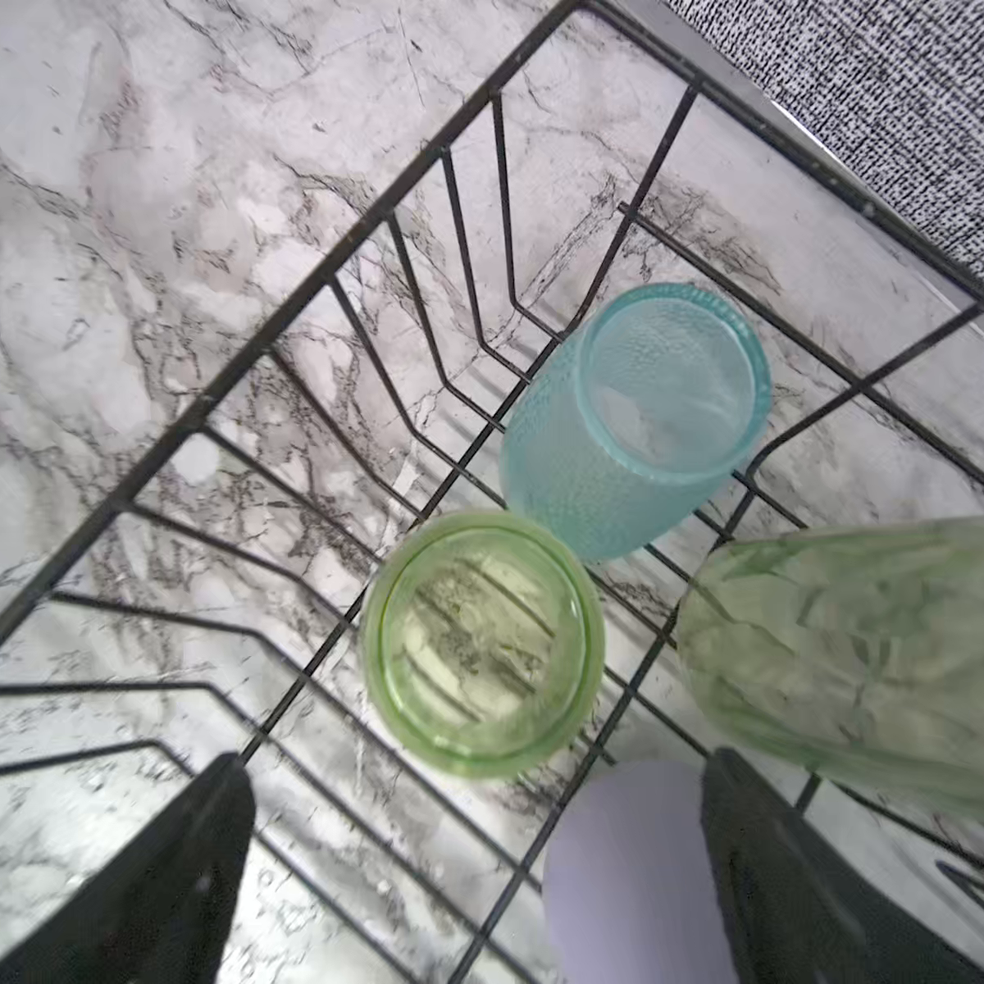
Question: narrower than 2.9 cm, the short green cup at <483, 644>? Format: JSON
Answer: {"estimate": false}

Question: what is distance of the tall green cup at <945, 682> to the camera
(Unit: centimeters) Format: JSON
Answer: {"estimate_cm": 11.7}

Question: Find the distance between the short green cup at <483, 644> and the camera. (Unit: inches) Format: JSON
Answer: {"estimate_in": 5.6}

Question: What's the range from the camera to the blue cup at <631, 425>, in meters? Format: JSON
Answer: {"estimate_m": 0.145}

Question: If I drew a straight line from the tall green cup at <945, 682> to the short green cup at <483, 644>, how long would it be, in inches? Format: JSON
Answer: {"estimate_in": 4.0}

